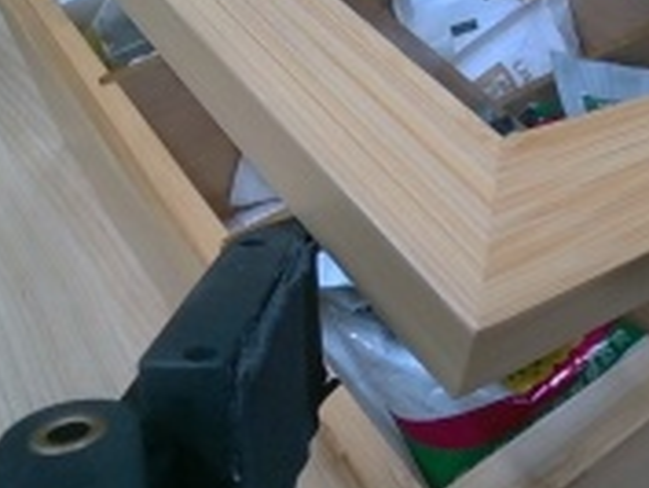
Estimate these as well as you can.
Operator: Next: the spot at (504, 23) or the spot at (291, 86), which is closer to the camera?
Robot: the spot at (291, 86)
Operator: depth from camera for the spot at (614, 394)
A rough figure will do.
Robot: approximately 138 mm
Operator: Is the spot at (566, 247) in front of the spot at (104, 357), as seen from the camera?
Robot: yes
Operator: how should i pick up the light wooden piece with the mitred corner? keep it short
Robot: grip one straight side firmly, away from the corner
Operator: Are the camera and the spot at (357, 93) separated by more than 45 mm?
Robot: yes
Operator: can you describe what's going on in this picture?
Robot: a pale wooden piece with a mitred corner sits across the view, above what looks like an open wooden box or drawer with packets and plastic bags inside. a black gripper part comes in from the lower left, close to the wood. the picture is a bit blurry, so the smaller items are hard to make out.
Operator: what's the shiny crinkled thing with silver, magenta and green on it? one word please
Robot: packet
